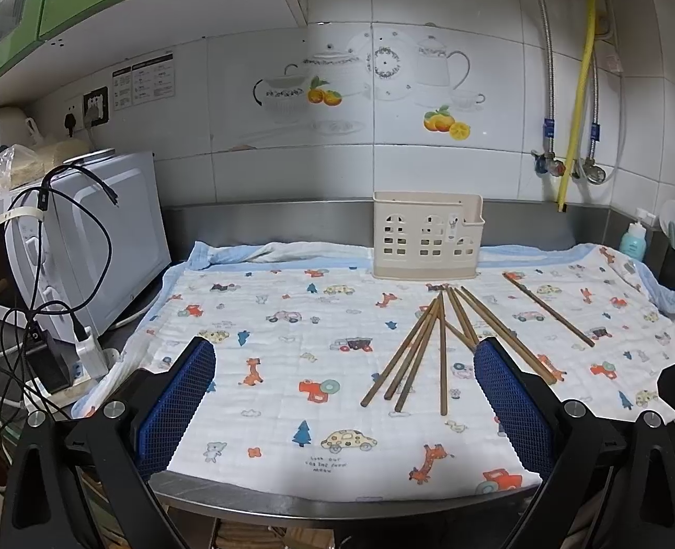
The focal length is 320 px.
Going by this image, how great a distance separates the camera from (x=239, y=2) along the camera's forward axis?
12.81 inches

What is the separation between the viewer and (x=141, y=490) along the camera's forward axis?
0.144ft

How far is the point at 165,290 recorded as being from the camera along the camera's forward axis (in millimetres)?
526

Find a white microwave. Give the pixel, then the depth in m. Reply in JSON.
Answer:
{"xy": [80, 246], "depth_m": 0.344}

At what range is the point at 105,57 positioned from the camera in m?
0.42

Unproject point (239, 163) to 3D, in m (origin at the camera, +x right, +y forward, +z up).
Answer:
(-0.200, 0.605, 0.222)

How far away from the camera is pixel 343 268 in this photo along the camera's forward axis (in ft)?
1.98

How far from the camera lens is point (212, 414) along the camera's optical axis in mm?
306

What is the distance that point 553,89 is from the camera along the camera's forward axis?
1.548 ft

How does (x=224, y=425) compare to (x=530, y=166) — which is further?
(x=530, y=166)

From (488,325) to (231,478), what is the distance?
0.38 m

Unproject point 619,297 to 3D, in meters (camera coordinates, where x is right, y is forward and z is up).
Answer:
(0.542, 0.444, -0.059)

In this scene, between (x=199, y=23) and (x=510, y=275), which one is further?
(x=510, y=275)

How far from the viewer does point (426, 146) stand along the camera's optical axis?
23.09 inches

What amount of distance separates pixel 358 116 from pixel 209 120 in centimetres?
30.0

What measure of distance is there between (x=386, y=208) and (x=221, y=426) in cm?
39.5

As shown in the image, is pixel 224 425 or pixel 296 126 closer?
pixel 224 425

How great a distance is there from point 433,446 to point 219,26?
0.70 meters
